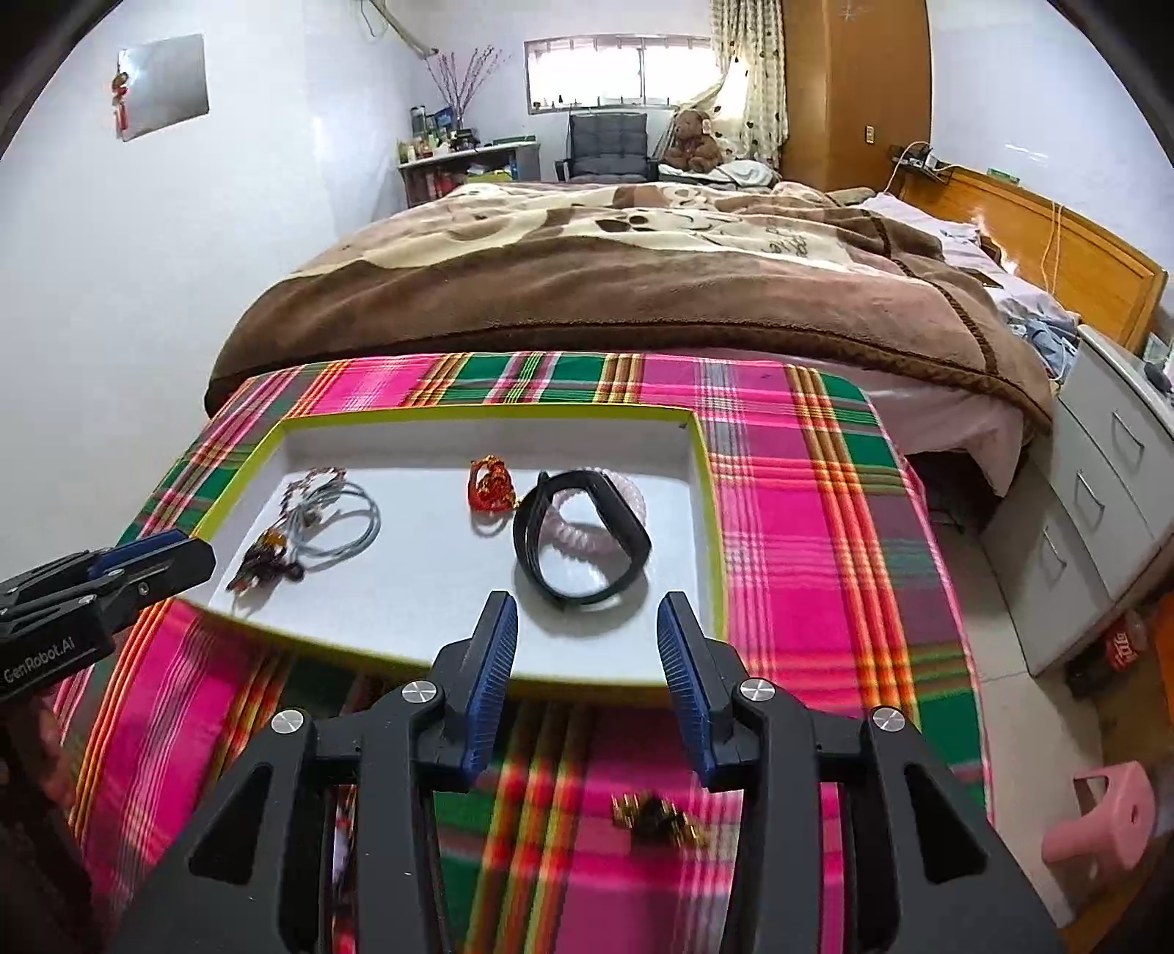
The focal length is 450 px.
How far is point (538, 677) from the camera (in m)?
0.140
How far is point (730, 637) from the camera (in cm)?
18.0
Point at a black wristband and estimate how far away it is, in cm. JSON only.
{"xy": [609, 501], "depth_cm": 20.0}
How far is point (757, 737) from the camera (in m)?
0.069
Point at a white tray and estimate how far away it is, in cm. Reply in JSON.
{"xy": [385, 607], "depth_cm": 19.7}
